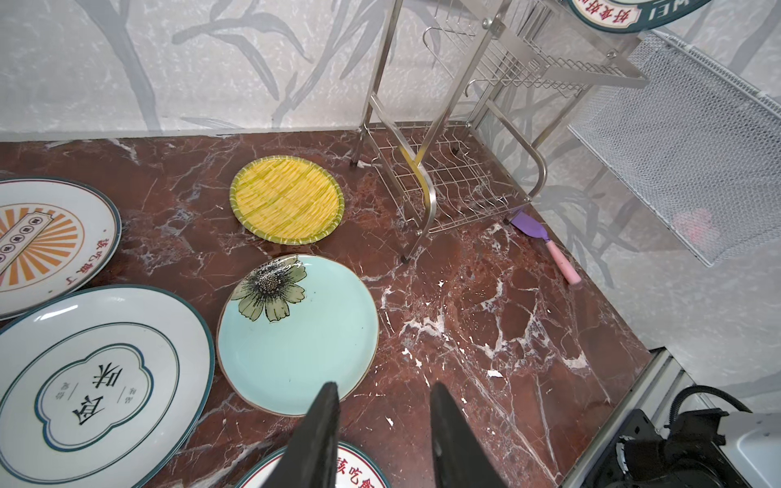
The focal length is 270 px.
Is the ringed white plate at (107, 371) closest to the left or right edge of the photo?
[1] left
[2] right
1
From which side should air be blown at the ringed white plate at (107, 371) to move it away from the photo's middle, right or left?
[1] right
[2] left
1
